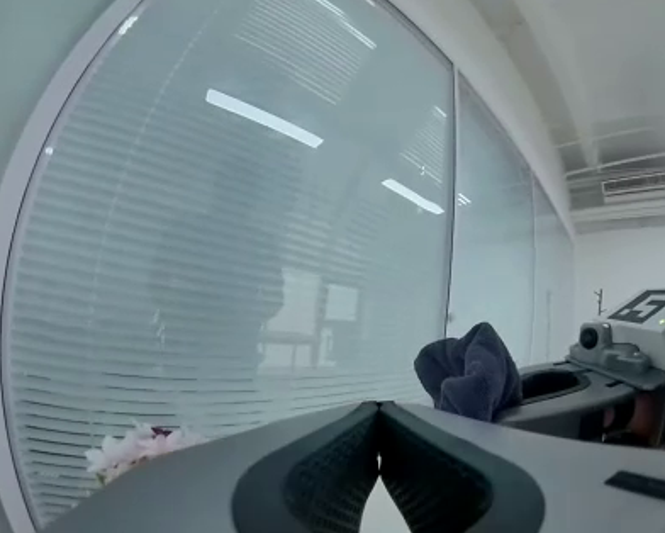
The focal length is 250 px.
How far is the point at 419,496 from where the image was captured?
0.066 metres

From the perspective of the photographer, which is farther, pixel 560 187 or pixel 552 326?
pixel 560 187

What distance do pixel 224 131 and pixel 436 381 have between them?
0.550 metres

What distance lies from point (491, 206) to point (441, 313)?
0.656m

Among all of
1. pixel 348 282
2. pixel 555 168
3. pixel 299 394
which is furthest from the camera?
pixel 555 168

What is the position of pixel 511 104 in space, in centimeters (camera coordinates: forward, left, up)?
(138.7, -121.3, 118.1)

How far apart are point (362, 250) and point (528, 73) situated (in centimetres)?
260.5

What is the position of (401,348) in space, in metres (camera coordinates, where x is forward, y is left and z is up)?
(0.682, -0.189, -0.232)

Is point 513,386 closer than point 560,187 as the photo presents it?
Yes

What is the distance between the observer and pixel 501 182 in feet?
3.848

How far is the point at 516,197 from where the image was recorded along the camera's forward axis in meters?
1.292

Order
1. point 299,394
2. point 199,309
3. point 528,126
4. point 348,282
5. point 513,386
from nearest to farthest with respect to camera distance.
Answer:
point 513,386, point 199,309, point 299,394, point 348,282, point 528,126

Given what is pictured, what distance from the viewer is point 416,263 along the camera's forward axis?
73.4 cm

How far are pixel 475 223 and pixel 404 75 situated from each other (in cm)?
63.7

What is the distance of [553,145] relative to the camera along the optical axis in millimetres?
2133

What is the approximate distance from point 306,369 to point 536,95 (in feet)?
9.957

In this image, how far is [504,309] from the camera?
3.526 ft

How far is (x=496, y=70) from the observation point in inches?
51.42

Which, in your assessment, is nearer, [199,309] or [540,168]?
[199,309]

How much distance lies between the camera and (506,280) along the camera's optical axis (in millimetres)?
1108

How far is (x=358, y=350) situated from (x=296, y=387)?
17.7cm

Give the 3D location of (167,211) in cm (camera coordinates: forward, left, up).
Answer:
(42.0, 28.9, 9.6)

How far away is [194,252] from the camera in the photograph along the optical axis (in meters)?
0.442
